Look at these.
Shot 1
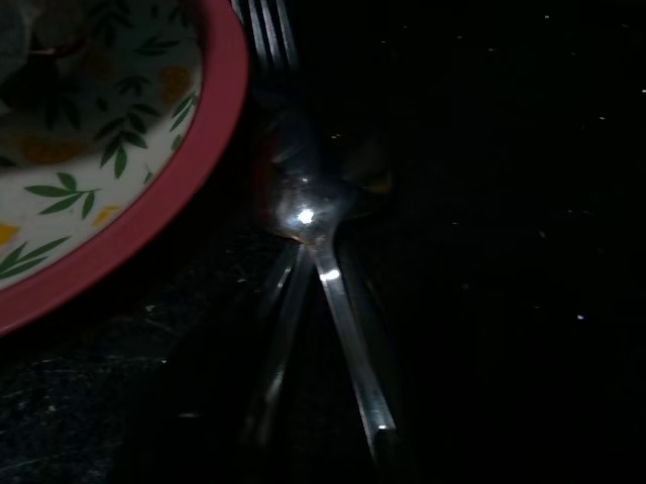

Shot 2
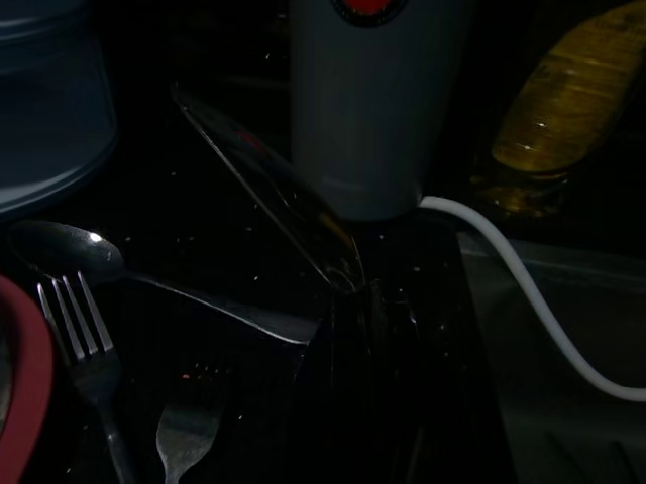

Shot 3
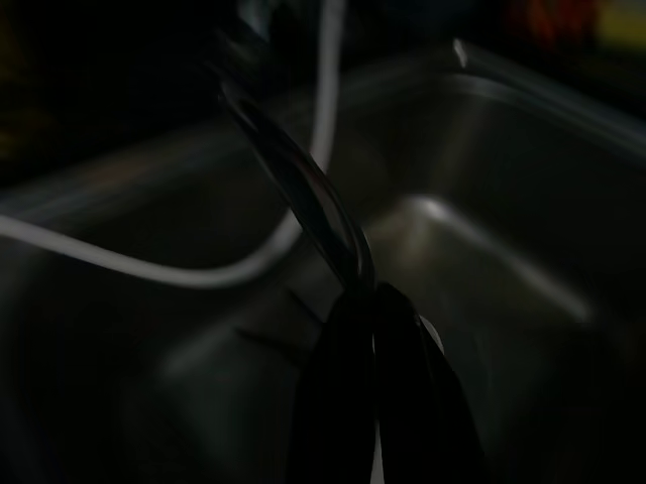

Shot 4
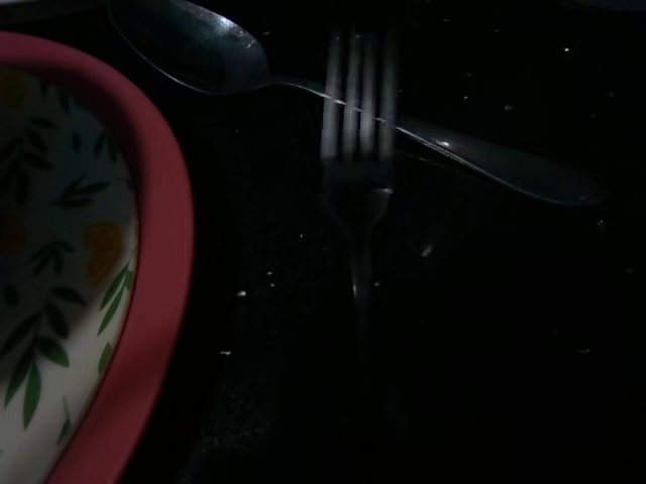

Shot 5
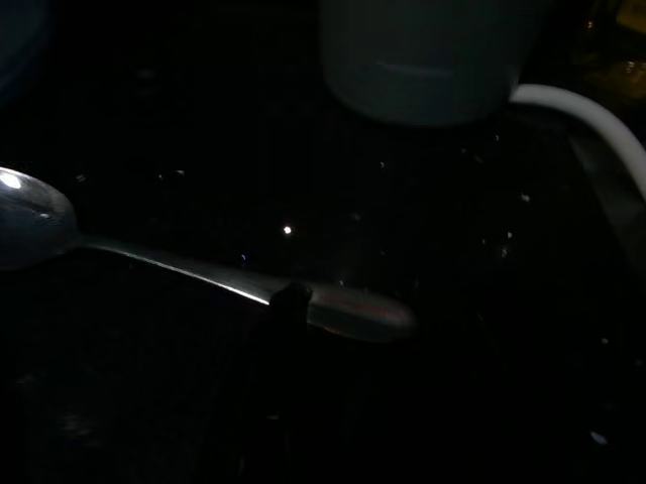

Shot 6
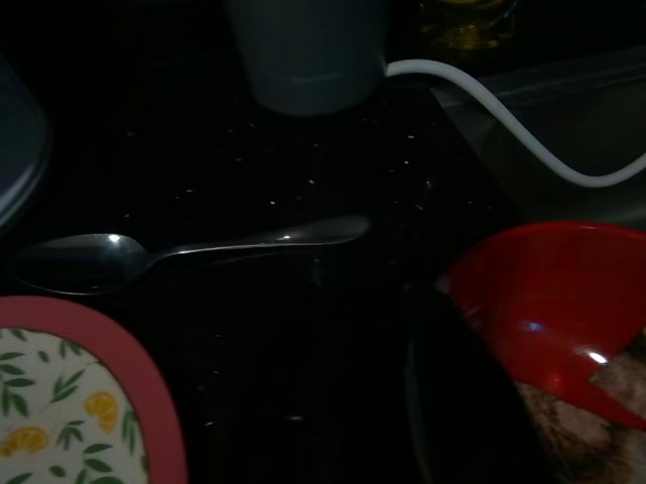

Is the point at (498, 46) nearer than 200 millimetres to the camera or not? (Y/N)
N
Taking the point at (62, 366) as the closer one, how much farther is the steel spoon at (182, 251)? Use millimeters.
Approximately 48 millimetres.
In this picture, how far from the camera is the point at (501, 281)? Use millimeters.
153 millimetres.
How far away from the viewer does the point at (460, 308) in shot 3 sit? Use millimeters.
473 millimetres, roughly.
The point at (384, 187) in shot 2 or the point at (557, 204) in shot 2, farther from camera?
The point at (557, 204) in shot 2 lies farther out.
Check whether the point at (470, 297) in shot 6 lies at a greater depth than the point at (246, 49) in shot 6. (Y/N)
N
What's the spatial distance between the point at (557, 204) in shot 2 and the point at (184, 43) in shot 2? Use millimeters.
~378 millimetres
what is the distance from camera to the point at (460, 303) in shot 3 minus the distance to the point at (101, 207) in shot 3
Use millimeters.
224 millimetres farther.
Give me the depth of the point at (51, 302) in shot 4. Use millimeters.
The depth is 111 millimetres.
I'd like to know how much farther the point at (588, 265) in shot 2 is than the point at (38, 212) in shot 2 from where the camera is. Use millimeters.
It's 61 millimetres farther away.
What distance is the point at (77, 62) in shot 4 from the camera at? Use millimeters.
148 millimetres from the camera.
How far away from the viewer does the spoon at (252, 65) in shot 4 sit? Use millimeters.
It's 165 millimetres away.
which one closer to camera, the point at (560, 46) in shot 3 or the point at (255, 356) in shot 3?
The closer one is the point at (255, 356) in shot 3.
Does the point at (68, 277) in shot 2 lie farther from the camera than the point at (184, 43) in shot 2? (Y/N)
N
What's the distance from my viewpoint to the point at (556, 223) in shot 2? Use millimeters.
Somewhere near 353 millimetres.
